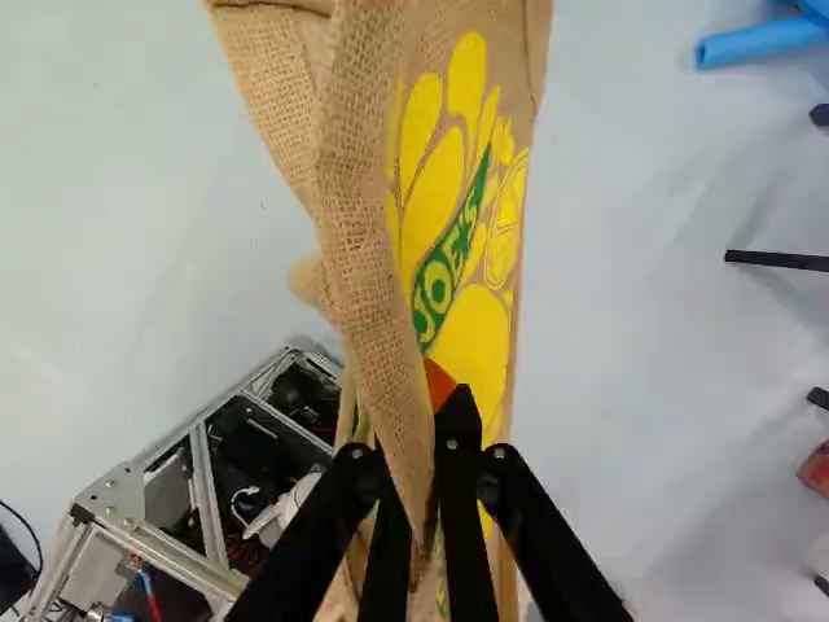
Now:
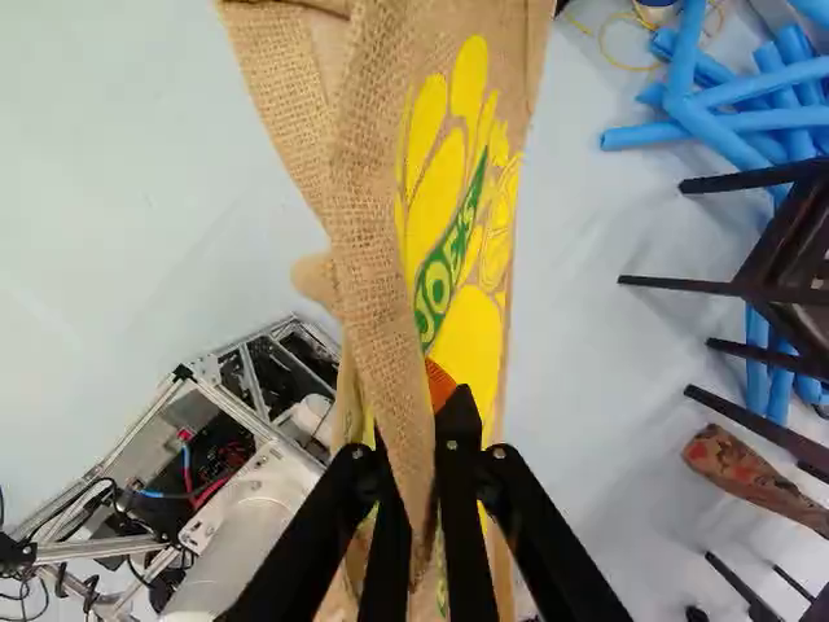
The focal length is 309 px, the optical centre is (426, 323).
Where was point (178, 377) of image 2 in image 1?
[78, 521]
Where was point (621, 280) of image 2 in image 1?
[728, 257]
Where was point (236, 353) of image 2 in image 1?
[187, 440]
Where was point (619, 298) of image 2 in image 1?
[725, 280]
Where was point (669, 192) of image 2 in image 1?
[797, 124]
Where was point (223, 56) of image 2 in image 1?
[163, 15]
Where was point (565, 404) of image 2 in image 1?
[648, 424]
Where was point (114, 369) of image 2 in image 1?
[113, 412]
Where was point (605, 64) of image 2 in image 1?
out of view
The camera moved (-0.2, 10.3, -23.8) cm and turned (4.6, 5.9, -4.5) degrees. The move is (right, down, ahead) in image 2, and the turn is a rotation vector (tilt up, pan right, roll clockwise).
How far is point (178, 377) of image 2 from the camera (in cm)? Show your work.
Same point in image 1: (78, 521)
Lens distortion: too large to triangulate
Estimated depth ≈ 47.5 cm
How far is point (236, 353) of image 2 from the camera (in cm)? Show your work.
Same point in image 1: (187, 440)
Lens distortion: small
Without the rotation = (187, 440) rotated by (-4.6, -5.9, 4.5) degrees = (111, 459)
Shift in x = 111 − 236 = -125 px
Pixels from centre = 111 − 426 = -315 px
Depth = (focal length × move right − pixels from centre × move ahead) / shift = (309 × (-0.2) − (-315) × (-23.8)) / (-125) = (-61.8 − 7497) / (-125) = -7558.8 / (-125) = 60.5 cm
